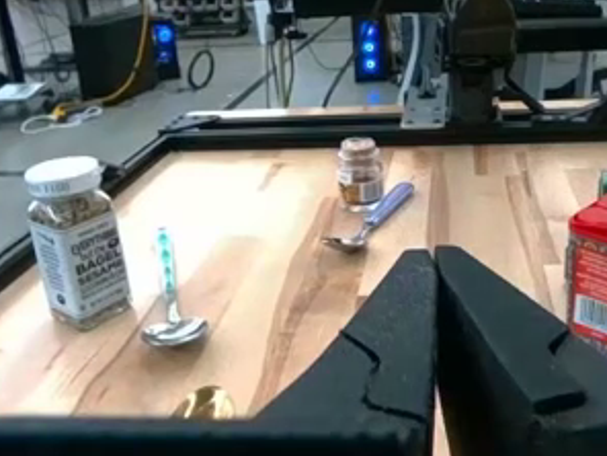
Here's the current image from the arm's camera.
| true width of the small spice jar seen at (72,216) (centimeters) | 5.4 |
| deeper object, the small spice jar seen at (72,216) vs the light-blue handle seen at (400,192) | light-blue handle |
| max dimension of the small spice jar seen at (72,216) (centimeters) | 11.5 |
